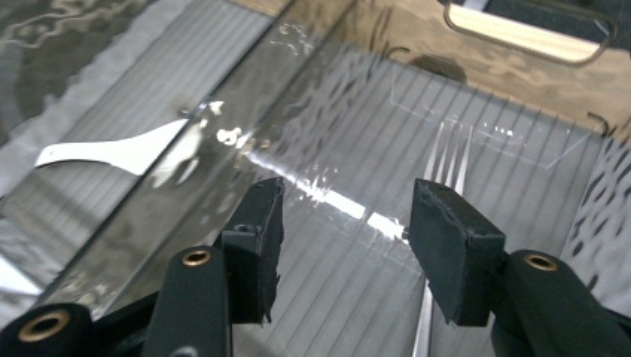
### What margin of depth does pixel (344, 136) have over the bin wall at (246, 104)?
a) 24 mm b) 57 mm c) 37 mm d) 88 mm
b)

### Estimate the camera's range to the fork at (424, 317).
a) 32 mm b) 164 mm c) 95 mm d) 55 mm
b)

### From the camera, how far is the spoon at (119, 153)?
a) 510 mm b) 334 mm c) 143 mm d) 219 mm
d)

